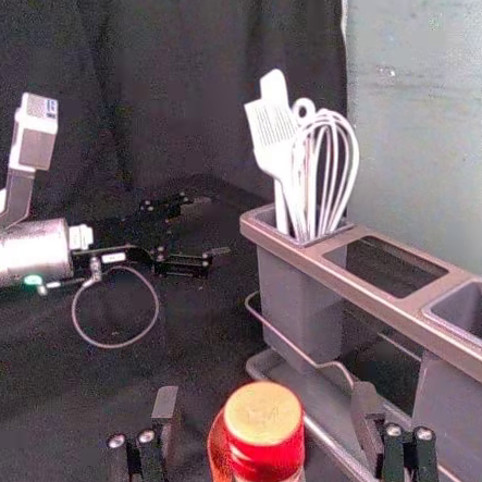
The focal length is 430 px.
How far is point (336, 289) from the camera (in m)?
0.257
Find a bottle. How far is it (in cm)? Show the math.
Position in the image: (262, 416)
Edges: (225, 436), (303, 431)
Size in the image = sqrt((303 - 225)^2 + (436 - 431)^2) = 78 px
Physical size ≈ 2.8 cm
Distance = focal length * physical size / size in the image = 430 * 2.8 / 78 = 15.4 cm
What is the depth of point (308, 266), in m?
0.275
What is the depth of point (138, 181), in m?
0.900
